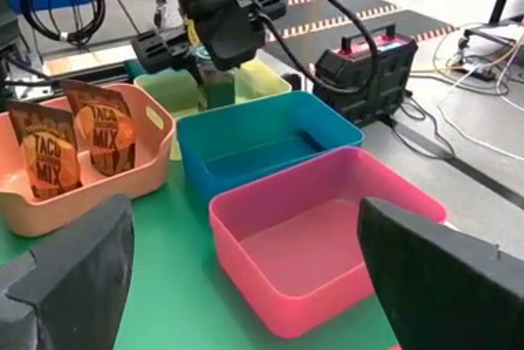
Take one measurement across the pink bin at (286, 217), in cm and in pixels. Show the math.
True size ≈ 19.7 cm
Edge pixels: (233, 280), (407, 181)
Apparent size = √((407 - 233)² + (280 - 181)²) = 200 px
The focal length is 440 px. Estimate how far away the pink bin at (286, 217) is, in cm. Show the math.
Depth = focal length · true size / apparent size = 440 · 19.7 / 200 = 43.3 cm
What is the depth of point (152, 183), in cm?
51.0
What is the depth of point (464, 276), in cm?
6.7
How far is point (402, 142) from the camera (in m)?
2.262
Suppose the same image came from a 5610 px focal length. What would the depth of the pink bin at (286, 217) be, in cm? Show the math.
Depth = focal length · true size / apparent size = 5610 · 19.7 / 200 = 552.6 cm
